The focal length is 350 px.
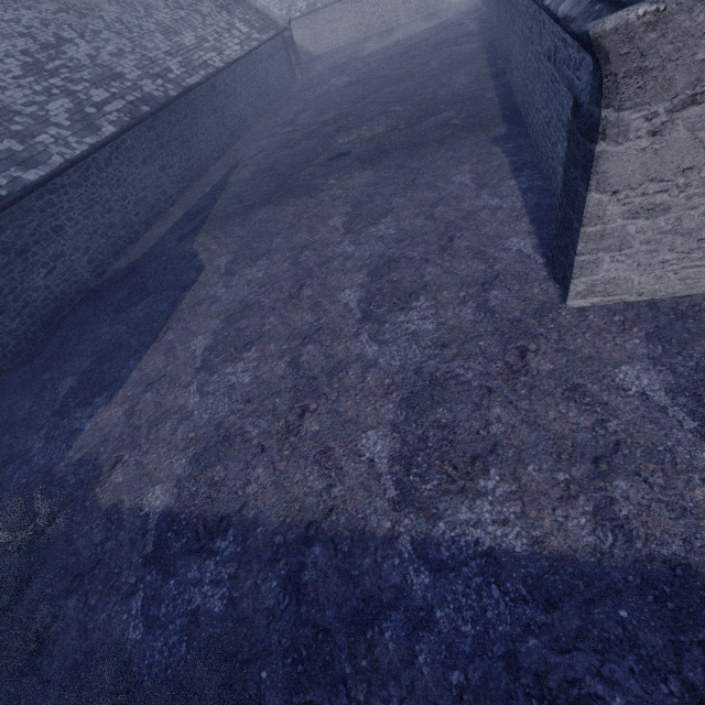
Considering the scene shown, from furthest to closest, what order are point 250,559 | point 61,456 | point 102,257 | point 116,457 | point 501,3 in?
1. point 501,3
2. point 102,257
3. point 61,456
4. point 116,457
5. point 250,559

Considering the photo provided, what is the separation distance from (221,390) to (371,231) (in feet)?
16.5

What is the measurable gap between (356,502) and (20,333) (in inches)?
413

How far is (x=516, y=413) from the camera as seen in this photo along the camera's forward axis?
444 cm

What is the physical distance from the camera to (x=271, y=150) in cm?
1567

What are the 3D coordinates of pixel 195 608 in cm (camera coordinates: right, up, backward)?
(-179, -292, -402)

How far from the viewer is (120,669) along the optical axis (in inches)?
140

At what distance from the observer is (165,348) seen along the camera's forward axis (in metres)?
7.70

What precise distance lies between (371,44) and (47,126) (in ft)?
83.9

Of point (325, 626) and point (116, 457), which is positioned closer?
point (325, 626)

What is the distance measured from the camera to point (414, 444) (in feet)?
15.0

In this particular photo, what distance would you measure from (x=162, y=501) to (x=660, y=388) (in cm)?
667

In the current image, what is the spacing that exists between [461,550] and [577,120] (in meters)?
4.99

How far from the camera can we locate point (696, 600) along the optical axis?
293 centimetres

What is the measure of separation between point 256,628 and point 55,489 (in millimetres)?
4526

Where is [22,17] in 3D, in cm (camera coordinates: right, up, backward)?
(-1232, 1253, -1316)

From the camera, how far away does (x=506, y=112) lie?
1083 centimetres

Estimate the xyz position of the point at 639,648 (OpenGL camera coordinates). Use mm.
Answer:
(2321, -2393, -2852)

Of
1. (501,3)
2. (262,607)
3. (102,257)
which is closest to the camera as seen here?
(262,607)

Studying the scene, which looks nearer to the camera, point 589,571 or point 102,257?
point 589,571

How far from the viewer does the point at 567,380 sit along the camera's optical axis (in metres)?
4.54

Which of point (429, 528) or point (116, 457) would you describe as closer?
point (429, 528)

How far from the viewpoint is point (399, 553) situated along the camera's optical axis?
149 inches
